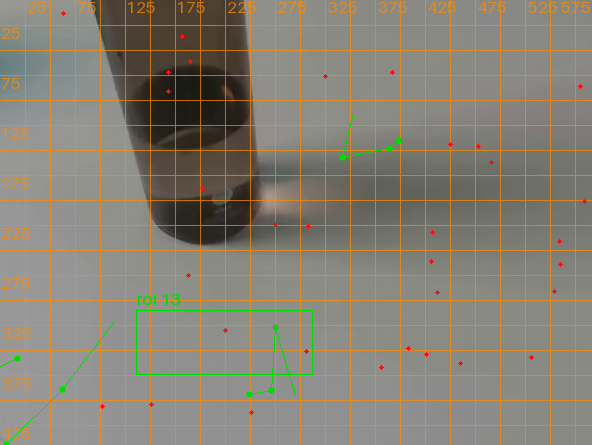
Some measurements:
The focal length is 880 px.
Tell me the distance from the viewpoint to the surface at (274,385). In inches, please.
16.0 inches
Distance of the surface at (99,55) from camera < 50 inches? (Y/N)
Y
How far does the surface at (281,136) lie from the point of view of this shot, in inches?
20.4 inches
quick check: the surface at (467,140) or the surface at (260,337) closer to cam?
the surface at (260,337)
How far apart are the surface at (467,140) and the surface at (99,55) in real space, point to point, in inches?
9.6 inches
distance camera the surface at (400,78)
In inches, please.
21.7 inches
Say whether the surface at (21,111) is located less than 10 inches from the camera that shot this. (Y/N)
N
